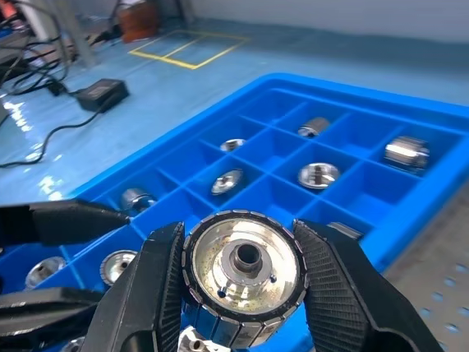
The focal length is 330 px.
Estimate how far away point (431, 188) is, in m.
0.20
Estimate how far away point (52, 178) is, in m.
0.44
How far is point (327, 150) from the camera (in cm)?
28.4
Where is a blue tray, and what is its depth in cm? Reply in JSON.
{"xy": [385, 202], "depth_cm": 25.2}
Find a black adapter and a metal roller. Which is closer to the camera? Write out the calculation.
Black adapter: at (106, 92), depth ≈ 55.5 cm
Metal roller: at (243, 264), depth ≈ 8.8 cm
Compare the depths: 8.8 < 55.5
Closer to the camera: metal roller
